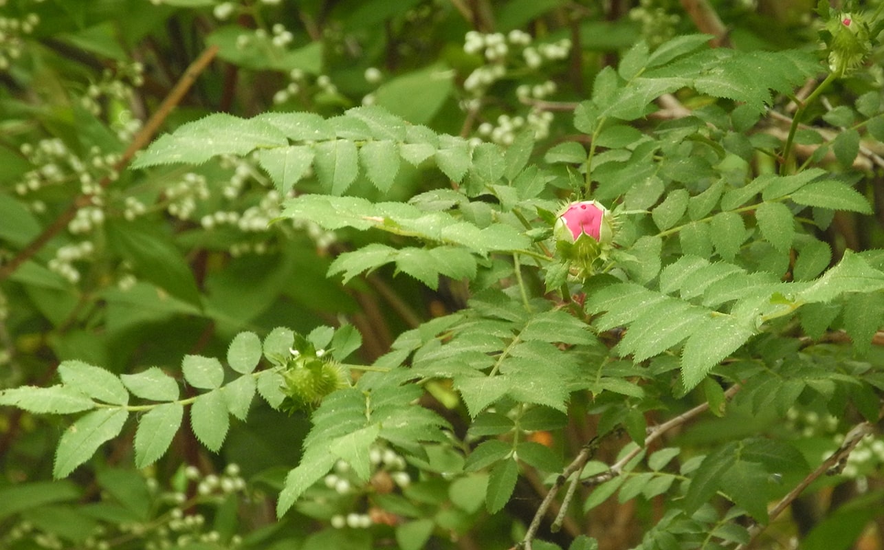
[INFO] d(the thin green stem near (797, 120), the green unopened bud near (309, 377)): 16 cm
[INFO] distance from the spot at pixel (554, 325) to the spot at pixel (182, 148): 11 cm
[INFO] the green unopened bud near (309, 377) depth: 40 cm
